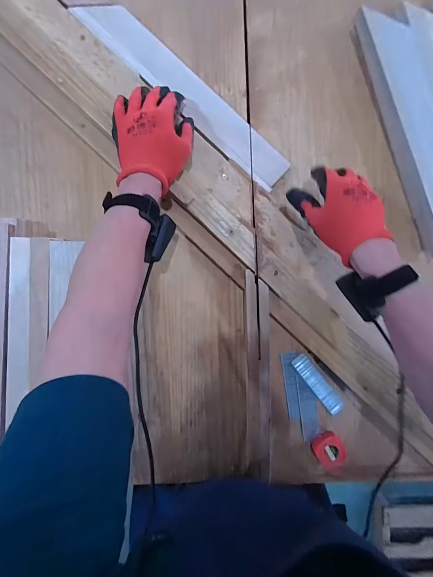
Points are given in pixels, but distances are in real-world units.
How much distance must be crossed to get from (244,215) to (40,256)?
1.054 ft

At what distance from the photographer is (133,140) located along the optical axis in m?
0.378

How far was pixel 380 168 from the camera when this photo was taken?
1.494 ft

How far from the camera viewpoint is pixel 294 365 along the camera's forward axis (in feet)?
1.533

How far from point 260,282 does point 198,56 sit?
0.390 metres

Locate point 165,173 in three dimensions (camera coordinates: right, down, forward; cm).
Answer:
(-7.0, -15.8, 38.1)

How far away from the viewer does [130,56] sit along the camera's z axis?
17.59 inches

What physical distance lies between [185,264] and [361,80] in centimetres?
41.7

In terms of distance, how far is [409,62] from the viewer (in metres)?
0.423

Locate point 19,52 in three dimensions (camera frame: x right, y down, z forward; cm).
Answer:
(-29.6, -35.4, 41.8)

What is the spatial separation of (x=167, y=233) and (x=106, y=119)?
195 millimetres

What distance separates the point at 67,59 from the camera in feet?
1.420

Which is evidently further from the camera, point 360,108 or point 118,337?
point 360,108

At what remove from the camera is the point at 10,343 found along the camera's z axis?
0.427m

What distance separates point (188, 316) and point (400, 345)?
0.978ft

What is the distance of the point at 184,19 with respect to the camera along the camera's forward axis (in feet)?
1.517

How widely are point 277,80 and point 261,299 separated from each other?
0.366m

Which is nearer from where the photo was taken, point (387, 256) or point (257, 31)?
point (387, 256)

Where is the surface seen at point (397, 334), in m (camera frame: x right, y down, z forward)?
(0.202, 0.051, 0.310)

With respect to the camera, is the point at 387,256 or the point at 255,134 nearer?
the point at 387,256

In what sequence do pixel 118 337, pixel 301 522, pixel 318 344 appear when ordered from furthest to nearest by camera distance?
pixel 301 522 > pixel 318 344 > pixel 118 337

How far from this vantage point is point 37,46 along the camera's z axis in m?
0.425

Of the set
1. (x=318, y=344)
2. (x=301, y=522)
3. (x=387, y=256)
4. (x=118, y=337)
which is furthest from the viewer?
(x=301, y=522)
